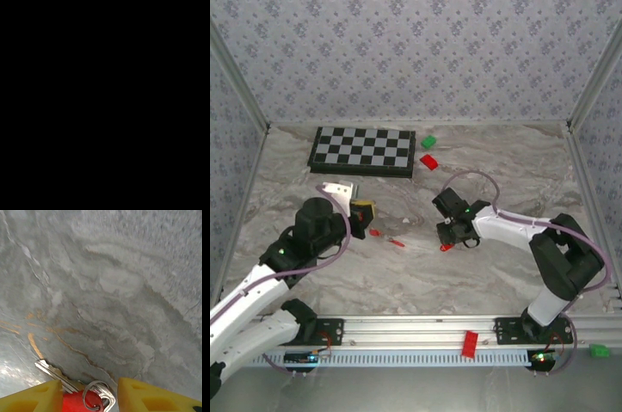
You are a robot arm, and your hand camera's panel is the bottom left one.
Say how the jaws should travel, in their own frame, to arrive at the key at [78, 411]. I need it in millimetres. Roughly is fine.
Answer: left: 6, down: 23, forward: 4
